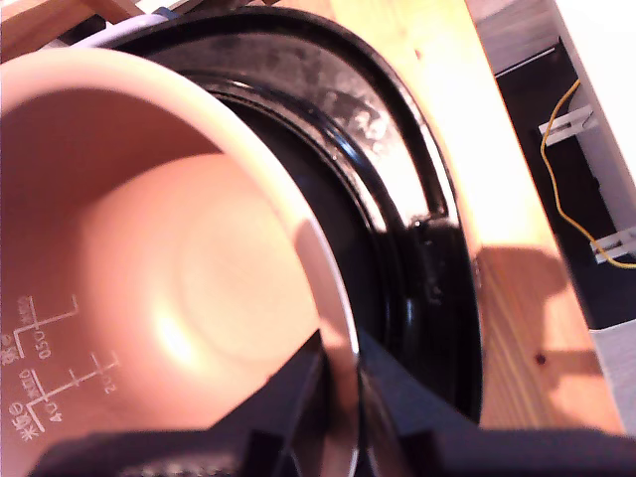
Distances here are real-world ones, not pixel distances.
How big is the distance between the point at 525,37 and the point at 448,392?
1.087m

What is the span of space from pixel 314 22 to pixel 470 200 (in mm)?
211

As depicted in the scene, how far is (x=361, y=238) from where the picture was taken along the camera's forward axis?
0.180 meters

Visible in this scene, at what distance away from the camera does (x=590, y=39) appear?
1.016 ft

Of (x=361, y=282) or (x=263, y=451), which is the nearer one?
(x=263, y=451)

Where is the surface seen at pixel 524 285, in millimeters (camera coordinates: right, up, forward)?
(151, -37, 336)

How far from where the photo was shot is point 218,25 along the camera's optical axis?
19.5 centimetres

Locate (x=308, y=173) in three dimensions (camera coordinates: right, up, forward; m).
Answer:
(-0.005, 0.026, 0.185)

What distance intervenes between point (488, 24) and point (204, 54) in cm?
105.9

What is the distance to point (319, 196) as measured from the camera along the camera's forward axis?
183 mm

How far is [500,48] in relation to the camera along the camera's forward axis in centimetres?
105.0

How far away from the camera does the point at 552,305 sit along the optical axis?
331mm

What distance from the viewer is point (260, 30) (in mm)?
190

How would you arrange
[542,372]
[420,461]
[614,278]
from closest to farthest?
[420,461] → [542,372] → [614,278]

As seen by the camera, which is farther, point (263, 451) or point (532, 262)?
point (532, 262)

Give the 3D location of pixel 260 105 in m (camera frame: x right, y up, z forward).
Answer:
(-0.025, 0.054, 0.188)

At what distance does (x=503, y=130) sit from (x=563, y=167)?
640mm

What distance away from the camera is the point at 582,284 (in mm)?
875

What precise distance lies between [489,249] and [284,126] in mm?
219

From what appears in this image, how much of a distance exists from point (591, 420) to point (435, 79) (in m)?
0.272

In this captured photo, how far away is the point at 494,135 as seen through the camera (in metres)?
0.341

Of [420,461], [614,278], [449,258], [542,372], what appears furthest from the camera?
[614,278]
